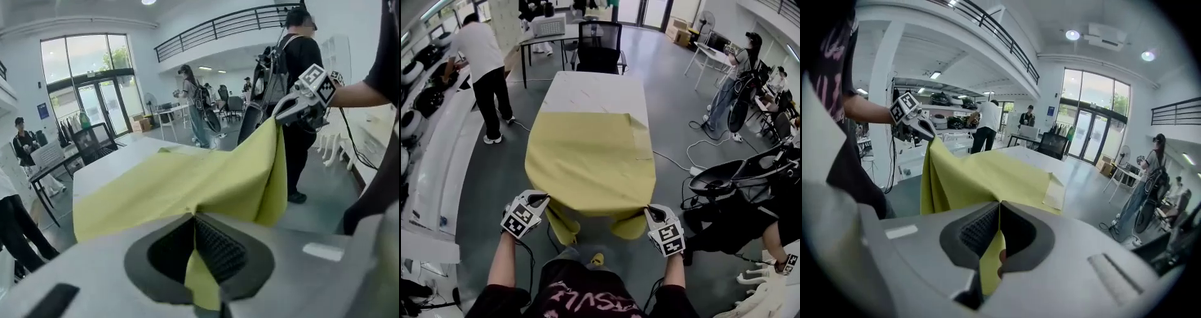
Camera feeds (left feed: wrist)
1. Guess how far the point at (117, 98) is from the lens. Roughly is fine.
Its depth is about 155 in.
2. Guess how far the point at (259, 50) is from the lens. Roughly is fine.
Its depth is about 129 in.
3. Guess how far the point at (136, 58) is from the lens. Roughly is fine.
Its depth is about 153 in.
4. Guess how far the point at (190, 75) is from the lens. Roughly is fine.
Its depth is about 73 in.
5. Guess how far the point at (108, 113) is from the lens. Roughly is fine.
Its depth is about 148 in.
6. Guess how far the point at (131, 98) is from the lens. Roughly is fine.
Its depth is about 176 in.
